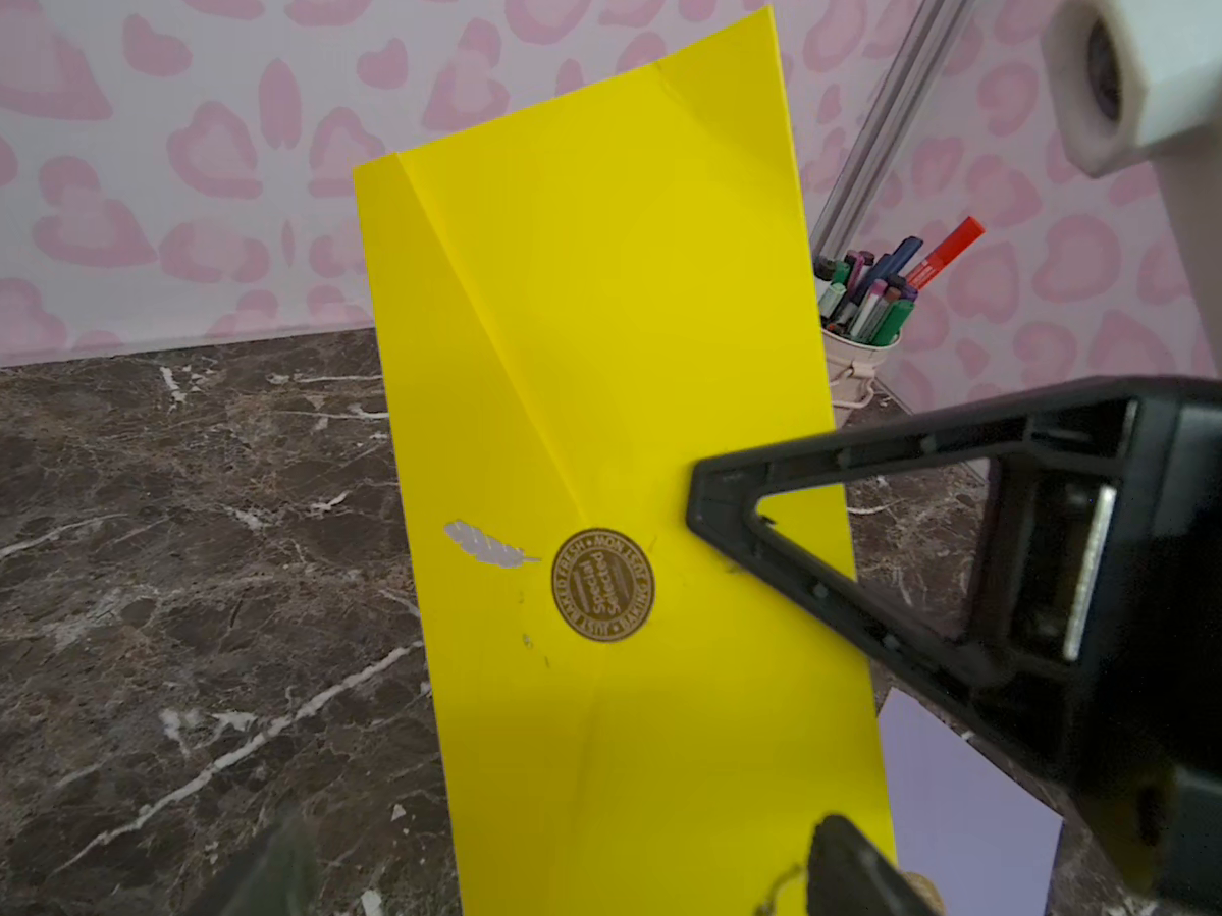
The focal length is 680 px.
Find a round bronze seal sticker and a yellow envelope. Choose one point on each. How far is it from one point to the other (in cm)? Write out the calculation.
Round bronze seal sticker: at (600, 575), depth ≈ 15.1 cm
Yellow envelope: at (587, 244), depth ≈ 14.7 cm
Difference in the image plane ≈ 6.7 cm
Depth difference = 15.1 - 14.7 = 0.4 cm
Total distance = √(difference in the image plane² + depth difference²) = √(6.7² + 0.4²) = 6.7 cm
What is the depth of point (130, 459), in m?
0.436
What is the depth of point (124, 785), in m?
0.313
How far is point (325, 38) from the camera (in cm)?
45.4
